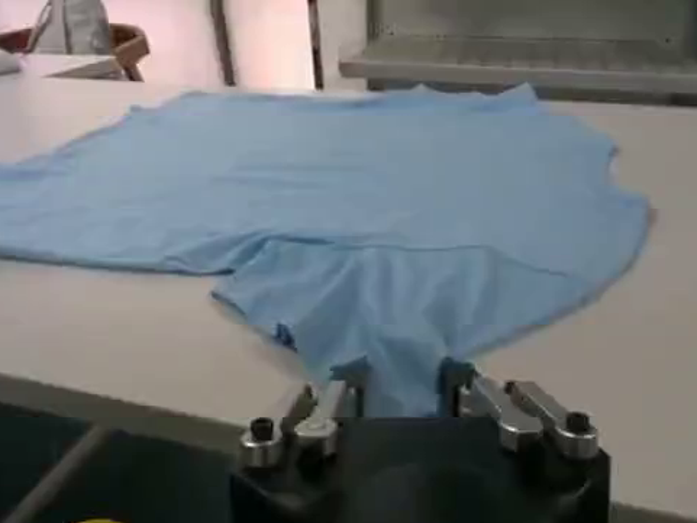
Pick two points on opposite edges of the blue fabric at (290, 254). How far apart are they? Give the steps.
Physical span ≈ 40.3 cm
Endpoints: (29, 260), (639, 247)
Apparent span = √((639 − 29)² + (260 − 247)²) = 610 px
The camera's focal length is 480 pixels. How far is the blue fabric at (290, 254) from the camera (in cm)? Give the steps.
Distance from the camera = focal length × physical span / apparent span = 480 × 40.3 / 610 = 31.7 cm
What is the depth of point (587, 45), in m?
1.188
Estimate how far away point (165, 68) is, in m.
2.065
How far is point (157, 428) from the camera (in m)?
0.219
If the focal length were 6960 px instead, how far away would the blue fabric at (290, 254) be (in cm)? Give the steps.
Distance from the camera = focal length × physical span / apparent span = 6960 × 40.3 / 610 = 459.8 cm
